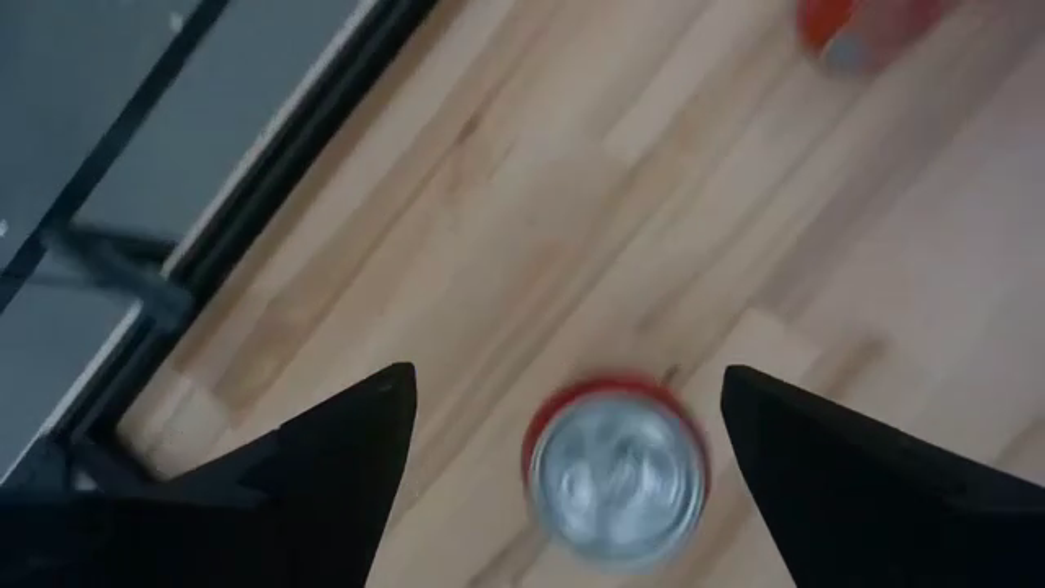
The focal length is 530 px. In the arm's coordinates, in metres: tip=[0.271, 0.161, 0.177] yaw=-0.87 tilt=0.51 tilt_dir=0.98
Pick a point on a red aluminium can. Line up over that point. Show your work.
Red aluminium can: pixel (614, 458)
Spot straight below the gripper: (588, 384)
Offset right in the picture ≈ 0.008 m
Offset up in the picture ≈ -0.023 m
Picture right, in the arm's axes = (cos(yaw), sin(yaw)) = (cos(-0.87), sin(-0.87)) = (0.645, -0.764)
Picture up, in the arm's axes = (-sin(yaw), cos(yaw)) = (0.764, 0.645)
Move = offset right × picture right + offset up × picture up = 0.008 × (0.645, -0.764) + (-0.023) × (0.764, 0.645) = (-0.012, -0.021) m
Goal = tip + move = (0.271, 0.161) + (-0.012, -0.021) = (0.259, 0.140) m
Length of the move = √((-0.012)² + (-0.021)²) = 0.024 m
Lined up to begin with (within 0.02 m)? 0.024 ≥ 0.02, so no
